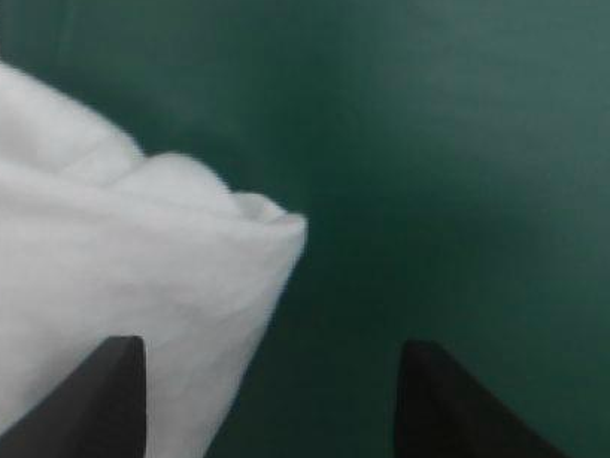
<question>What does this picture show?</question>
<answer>A piece of folded white fabric lies on a dark green surface, with two black gripper fingers reaching in from the bottom edge.</answer>
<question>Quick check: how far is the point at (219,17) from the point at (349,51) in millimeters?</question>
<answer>25 mm</answer>
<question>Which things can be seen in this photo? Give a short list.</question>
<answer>white fabric, dark green surface, two black gripper fingers</answer>
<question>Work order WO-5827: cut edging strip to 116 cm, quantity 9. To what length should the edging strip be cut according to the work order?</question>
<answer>116 cm</answer>
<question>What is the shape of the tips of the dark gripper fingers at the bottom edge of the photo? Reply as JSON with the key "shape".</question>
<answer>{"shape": "tapered"}</answer>
